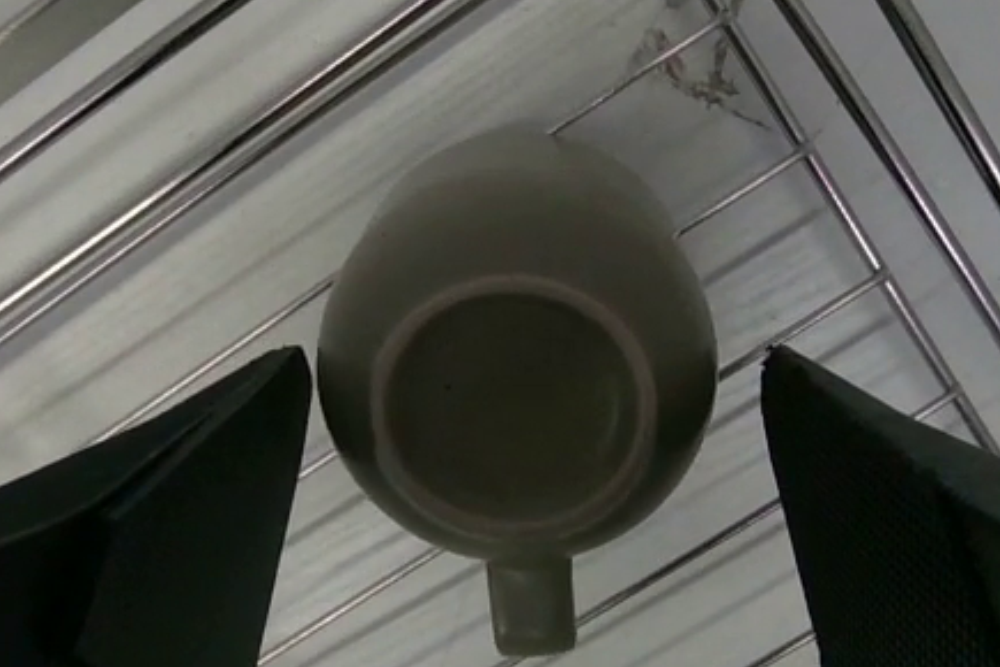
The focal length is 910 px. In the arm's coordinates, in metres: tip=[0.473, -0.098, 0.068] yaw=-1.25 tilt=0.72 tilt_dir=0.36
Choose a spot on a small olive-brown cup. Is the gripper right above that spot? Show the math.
Small olive-brown cup: pixel (520, 366)
Spot straight below the gripper: (529, 350)
Error right in the image ~ -0.001 m
Error up in the image ~ 0.004 m
Image right, in the arm's axes = (cos(yaw), sin(yaw)) = (cos(-1.25), sin(-1.25)) = (0.315, -0.949)
Image up, in the arm's axes = (-sin(yaw), cos(yaw)) = (0.949, 0.315)
Move = error right * image right + error up * image up = -0.001 * (0.315, -0.949) + 0.004 * (0.949, 0.315) = (0.003, 0.002) m
New position = tip + move = (0.473, -0.098) + (0.003, 0.002) = (0.476, -0.096) m
Length of the move = sqrt(0.003**2 + 0.002**2) = 0.004 m
Lined up (within 0.02 m)? 0.004 < 0.02, so yes
